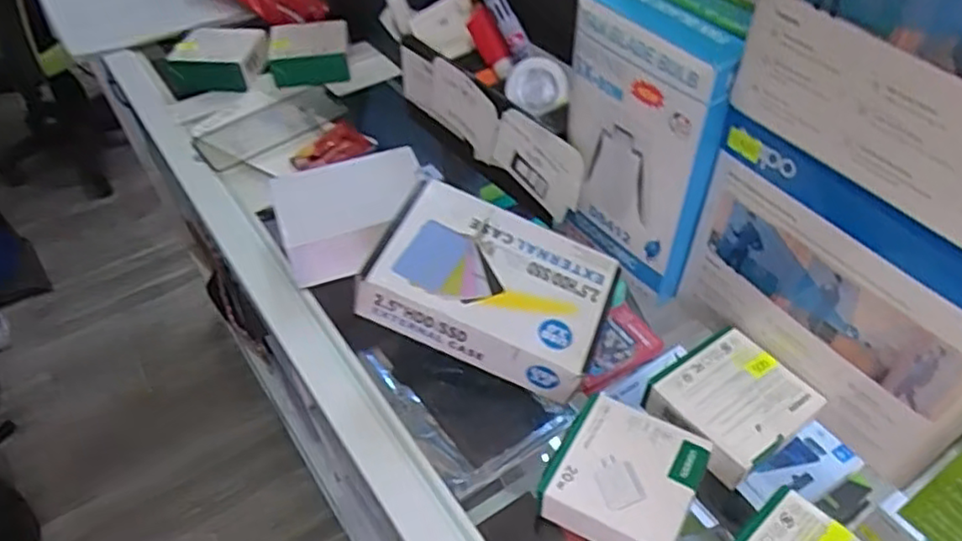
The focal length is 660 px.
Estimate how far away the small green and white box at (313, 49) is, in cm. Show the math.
Opposite edges: (267, 53), (347, 53)
Real size ≈ 8.1 cm
Apparent size = 347 - 267 = 80 px
Depth = focal length × real size / apparent size = 660 × 8.1 / 80 = 66.8 cm
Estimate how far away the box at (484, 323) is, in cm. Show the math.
Opposite edges: (379, 244), (596, 341)
Real size ≈ 15.6 cm
Apparent size = √((596 - 379)² + (341 - 244)²) = 238 px
Depth = focal length × real size / apparent size = 660 × 15.6 / 238 = 43.3 cm
